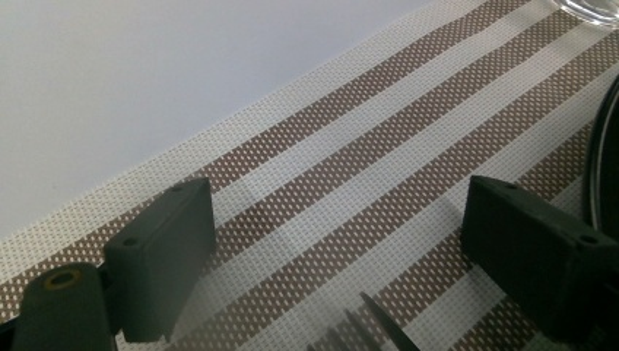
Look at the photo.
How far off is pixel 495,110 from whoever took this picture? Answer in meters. The camera is 0.122 meters from pixel 495,110.
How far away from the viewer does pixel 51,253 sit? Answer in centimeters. Looks like 10.3 centimeters.
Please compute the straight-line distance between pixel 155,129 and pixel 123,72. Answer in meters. That's roughly 0.036 meters.
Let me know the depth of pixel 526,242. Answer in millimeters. It's roughly 67 millimeters from the lens.
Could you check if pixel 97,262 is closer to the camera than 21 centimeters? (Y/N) Y
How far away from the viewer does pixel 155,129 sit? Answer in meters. I'd estimate 0.123 meters.
